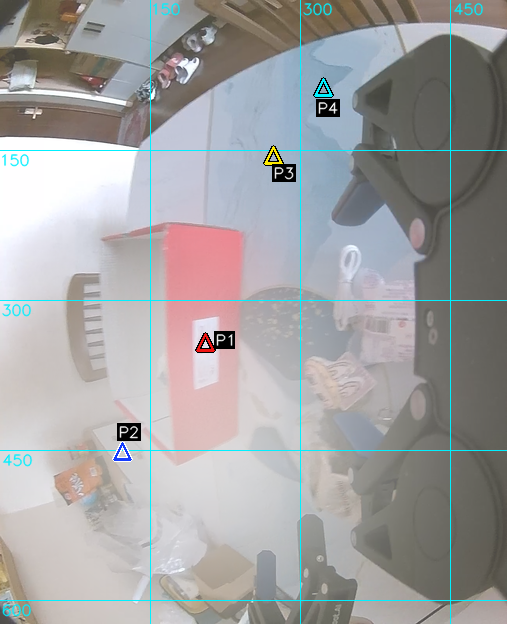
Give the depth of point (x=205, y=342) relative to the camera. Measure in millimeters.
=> 315 millimeters
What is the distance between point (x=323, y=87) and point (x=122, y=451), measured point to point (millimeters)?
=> 1240 millimeters
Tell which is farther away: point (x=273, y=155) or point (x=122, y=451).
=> point (x=122, y=451)
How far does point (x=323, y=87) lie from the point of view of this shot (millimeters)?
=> 237 millimeters
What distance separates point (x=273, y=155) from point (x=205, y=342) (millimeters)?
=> 226 millimeters
